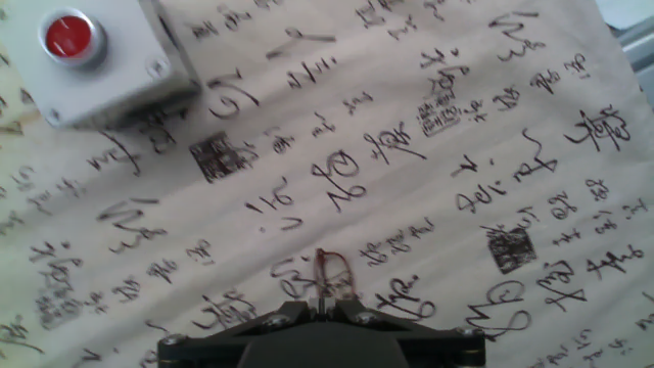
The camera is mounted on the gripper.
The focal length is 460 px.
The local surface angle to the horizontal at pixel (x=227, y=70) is 0°.
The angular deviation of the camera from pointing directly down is 7°.
